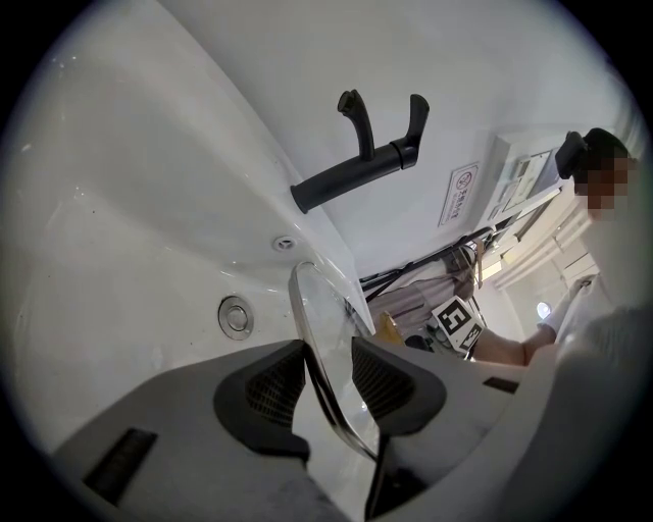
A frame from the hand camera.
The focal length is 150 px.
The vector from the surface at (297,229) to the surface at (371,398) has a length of 18 cm.
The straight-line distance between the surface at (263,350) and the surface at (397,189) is 40 cm.
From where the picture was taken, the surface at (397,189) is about 34 cm away.
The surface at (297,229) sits 18 cm from the camera.
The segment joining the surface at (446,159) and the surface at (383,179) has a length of 18 cm.
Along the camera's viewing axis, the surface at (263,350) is 7 cm out.
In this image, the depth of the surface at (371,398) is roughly 7 cm.
